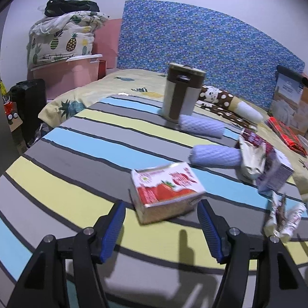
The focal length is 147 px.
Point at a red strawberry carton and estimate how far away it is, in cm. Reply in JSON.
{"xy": [167, 191], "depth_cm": 14.5}
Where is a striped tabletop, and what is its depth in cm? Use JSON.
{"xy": [67, 153], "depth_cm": 19.8}
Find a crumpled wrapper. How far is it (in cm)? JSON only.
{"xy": [253, 157], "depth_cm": 22.6}
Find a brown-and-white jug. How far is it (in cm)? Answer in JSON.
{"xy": [182, 93], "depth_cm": 25.5}
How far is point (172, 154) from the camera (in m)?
0.245
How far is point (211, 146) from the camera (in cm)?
22.8
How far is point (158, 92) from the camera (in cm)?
73.4
